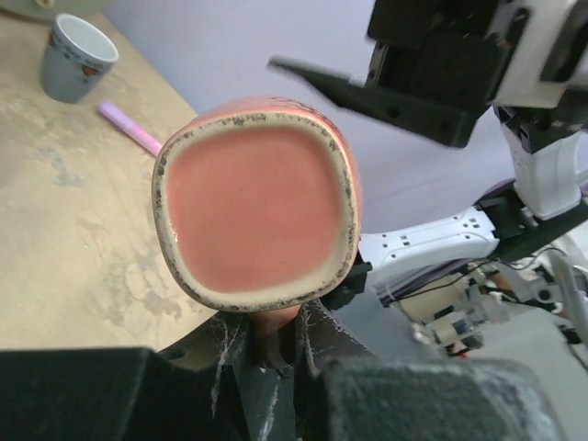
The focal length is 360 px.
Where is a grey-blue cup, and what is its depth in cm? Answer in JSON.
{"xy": [80, 54], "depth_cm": 40.3}
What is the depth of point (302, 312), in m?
0.10
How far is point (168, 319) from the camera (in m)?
0.40
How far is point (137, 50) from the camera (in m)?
0.66
